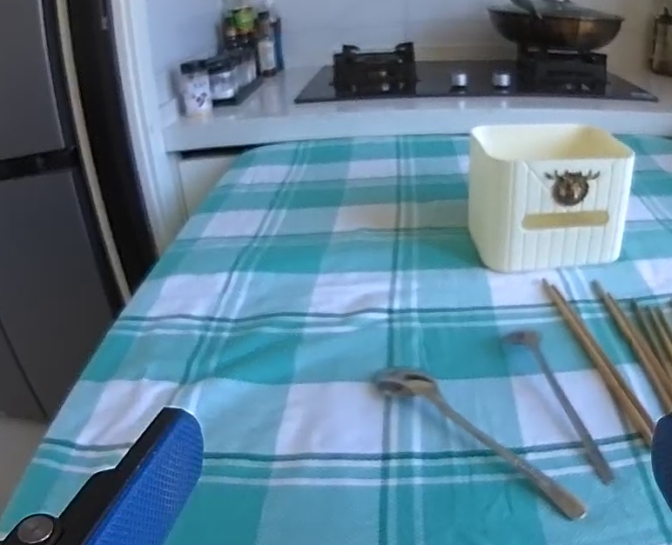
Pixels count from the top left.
The cream utensil box @ column 551, row 206 is at a depth of 49.4 cm.
The z-distance from the camera to the small metal spoon @ column 567, row 403 is 36.3 cm.
Of the spot at column 622, row 312 and the teal checked cloth @ column 299, row 521, the one nearer the lens is the teal checked cloth @ column 299, row 521.
In the depth comparison of the spot at column 286, row 387 and the larger metal spoon @ column 473, row 435, the closer one is the larger metal spoon @ column 473, row 435.
Measured from the camera, the spot at column 189, row 185 is 103.7 cm away.
